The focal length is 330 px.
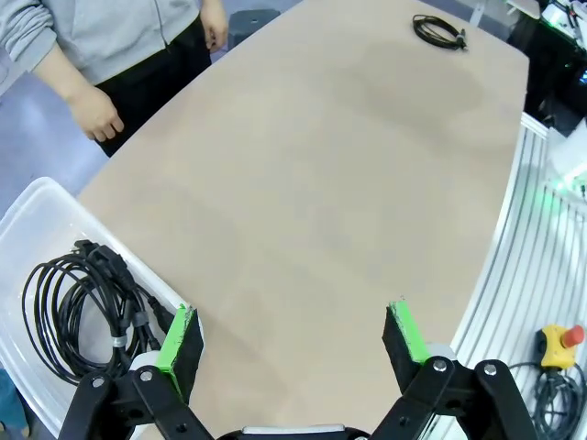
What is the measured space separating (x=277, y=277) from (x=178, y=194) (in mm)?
195

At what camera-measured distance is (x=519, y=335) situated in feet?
1.705

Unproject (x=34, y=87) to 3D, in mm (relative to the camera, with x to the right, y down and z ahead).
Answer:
(-2158, -1154, 1980)

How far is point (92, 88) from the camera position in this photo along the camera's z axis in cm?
49.7

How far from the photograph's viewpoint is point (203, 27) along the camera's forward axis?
0.706 meters

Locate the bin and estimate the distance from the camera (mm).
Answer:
(28, 220), 364 mm

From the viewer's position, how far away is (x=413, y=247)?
0.442m

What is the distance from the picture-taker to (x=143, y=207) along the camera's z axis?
0.466 m

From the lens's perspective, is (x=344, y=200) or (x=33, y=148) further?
(x=33, y=148)

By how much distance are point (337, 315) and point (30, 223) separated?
17.59 inches

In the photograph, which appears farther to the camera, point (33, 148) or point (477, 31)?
point (33, 148)

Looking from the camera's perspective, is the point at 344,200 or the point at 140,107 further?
the point at 140,107

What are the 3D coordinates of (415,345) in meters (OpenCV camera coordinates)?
(0.042, 0.041, 0.104)

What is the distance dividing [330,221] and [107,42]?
55.0cm

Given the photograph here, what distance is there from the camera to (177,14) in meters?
0.604

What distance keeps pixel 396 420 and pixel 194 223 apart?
422 millimetres

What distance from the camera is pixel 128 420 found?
0.282 feet

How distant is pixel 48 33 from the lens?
0.405 meters

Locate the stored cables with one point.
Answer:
[78,308]
